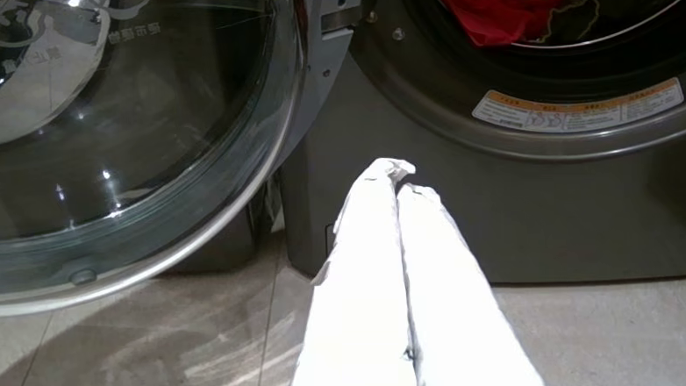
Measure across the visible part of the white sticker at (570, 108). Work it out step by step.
Actual span: about 23.5 cm
Edges: (473, 115), (683, 101)
Span in the image = sqrt((683 - 473)^2 + (115 - 101)^2) = 210 px
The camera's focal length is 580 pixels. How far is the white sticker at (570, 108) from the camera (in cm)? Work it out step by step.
Distance = focal length * actual span / span in the image = 580 * 23.5 / 210 = 64.9 cm
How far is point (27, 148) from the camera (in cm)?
43.9
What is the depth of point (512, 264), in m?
0.837
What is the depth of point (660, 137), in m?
0.659
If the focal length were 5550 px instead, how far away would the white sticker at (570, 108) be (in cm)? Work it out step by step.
Distance = focal length * actual span / span in the image = 5550 * 23.5 / 210 = 621.1 cm
